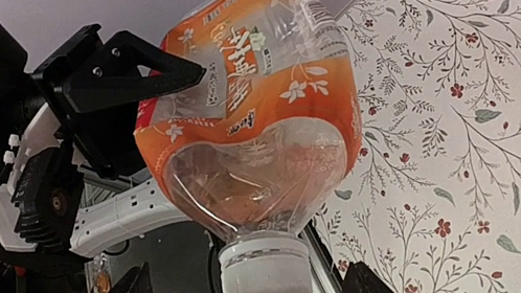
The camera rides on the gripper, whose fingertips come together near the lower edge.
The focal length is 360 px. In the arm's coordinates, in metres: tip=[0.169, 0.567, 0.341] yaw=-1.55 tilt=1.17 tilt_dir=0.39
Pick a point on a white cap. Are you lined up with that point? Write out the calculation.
White cap: pixel (267, 277)
Where the gripper would land, going straight down: (260, 284)
Gap right in the picture ≈ 0.002 m
Gap up in the picture ≈ 0.002 m
Picture right, in the arm's axes = (cos(yaw), sin(yaw)) = (cos(-1.55), sin(-1.55)) = (0.021, -1.000)
Picture up, in the arm's axes = (-sin(yaw), cos(yaw)) = (1.000, 0.021)
Move = gap right * picture right + gap up * picture up = 0.002 * (0.021, -1.000) + 0.002 * (1.000, 0.021) = (0.002, -0.002) m
Target = tip + move = (0.169, 0.567) + (0.002, -0.002) = (0.171, 0.565) m
Length of the move = sqrt(0.002^2 + (-0.002)^2) = 0.003 m
Lined up (within 0.02 m)? 0.003 < 0.02, so yes
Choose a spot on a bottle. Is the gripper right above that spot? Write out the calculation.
Bottle: pixel (248, 149)
Where the gripper would land, going straight down: (260, 284)
Gap right in the picture ≈ -0.008 m
Gap up in the picture ≈ 0.051 m
Picture right, in the arm's axes = (cos(yaw), sin(yaw)) = (cos(-1.55), sin(-1.55)) = (0.021, -1.000)
Picture up, in the arm's axes = (-sin(yaw), cos(yaw)) = (1.000, 0.021)
Move = gap right * picture right + gap up * picture up = -0.008 * (0.021, -1.000) + 0.051 * (1.000, 0.021) = (0.051, 0.009) m
Target = tip + move = (0.169, 0.567) + (0.051, 0.009) = (0.220, 0.576) m
Length of the move = sqrt(0.051^2 + 0.009^2) = 0.052 m
Lined up (within 0.02 m)? 0.052 >= 0.02, so no
